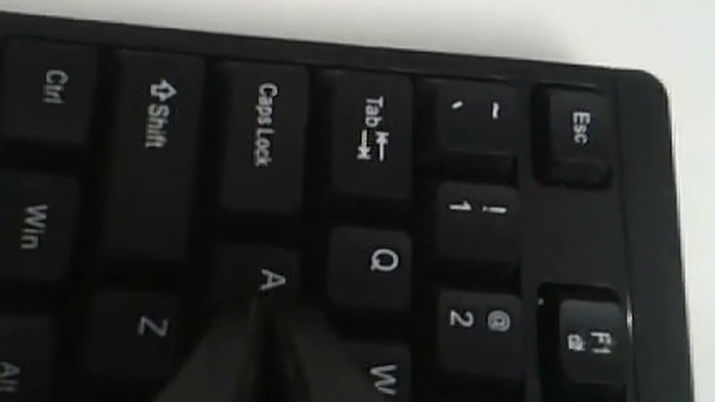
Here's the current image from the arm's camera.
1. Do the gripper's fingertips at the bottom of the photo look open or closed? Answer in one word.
Closed
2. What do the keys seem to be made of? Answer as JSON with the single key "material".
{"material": "plastic"}
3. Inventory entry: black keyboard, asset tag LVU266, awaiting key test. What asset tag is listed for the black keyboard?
The asset tag listed is LVU266.
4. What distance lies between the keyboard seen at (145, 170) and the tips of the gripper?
about 0.044 m
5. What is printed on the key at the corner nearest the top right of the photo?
The letters "Esc"
